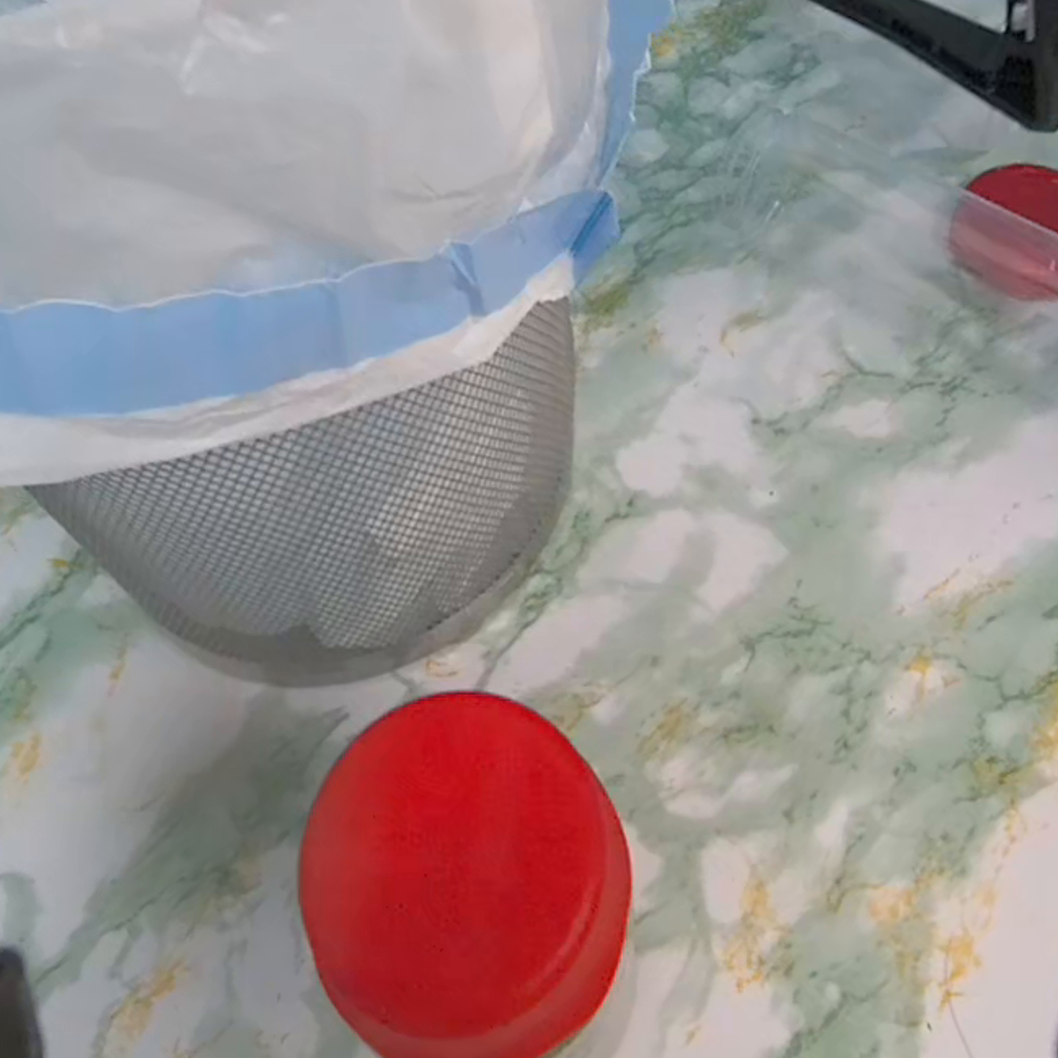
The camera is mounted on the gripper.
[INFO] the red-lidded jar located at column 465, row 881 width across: 0.068 meters.
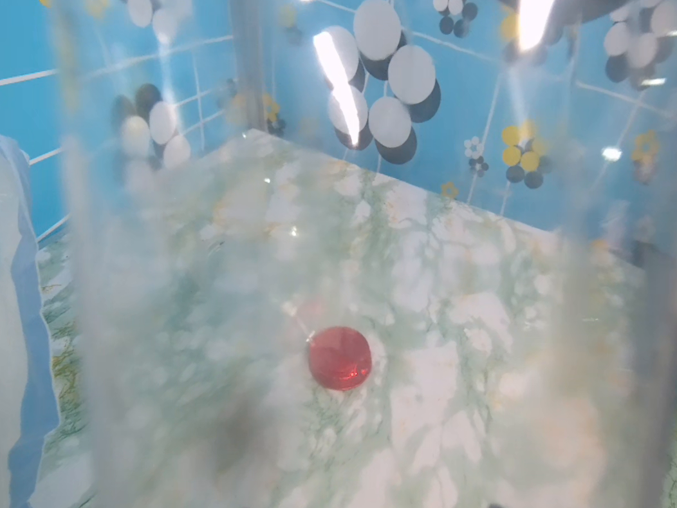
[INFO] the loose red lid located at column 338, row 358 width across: 0.064 meters.
